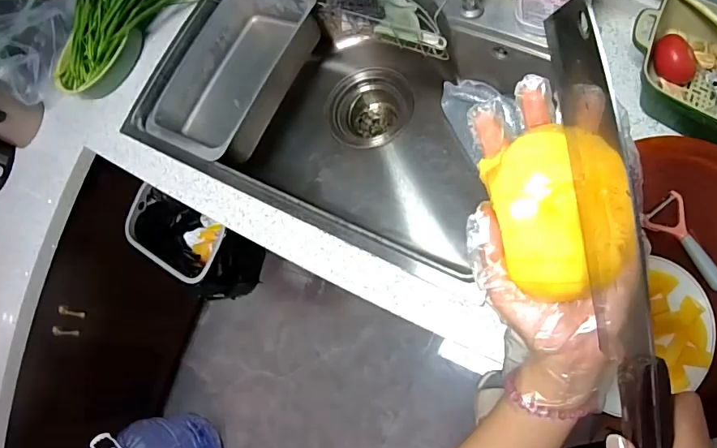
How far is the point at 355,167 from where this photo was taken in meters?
0.975

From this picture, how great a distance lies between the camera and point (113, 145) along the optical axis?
2.988 ft

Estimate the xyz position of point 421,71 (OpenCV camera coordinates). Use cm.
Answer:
(12.0, -30.9, 97.0)

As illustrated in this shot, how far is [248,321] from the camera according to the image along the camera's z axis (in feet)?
5.242

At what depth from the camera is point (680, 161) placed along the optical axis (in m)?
0.557

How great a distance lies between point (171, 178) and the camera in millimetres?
837

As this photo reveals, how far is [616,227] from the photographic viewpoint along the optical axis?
0.230 meters

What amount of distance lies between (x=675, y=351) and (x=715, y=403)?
0.093 metres

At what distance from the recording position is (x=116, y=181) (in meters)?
1.086

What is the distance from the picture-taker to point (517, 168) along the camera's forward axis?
24.9cm

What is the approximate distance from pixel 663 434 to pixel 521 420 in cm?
16.1

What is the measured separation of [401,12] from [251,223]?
0.456 m

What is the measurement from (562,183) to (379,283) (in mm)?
463

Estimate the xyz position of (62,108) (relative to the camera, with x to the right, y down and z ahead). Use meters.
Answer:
(-0.698, -0.270, 0.994)

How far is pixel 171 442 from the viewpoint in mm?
1330

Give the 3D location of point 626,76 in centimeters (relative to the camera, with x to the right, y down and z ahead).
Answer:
(39.7, -23.0, 65.2)

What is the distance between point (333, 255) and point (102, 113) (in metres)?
0.627
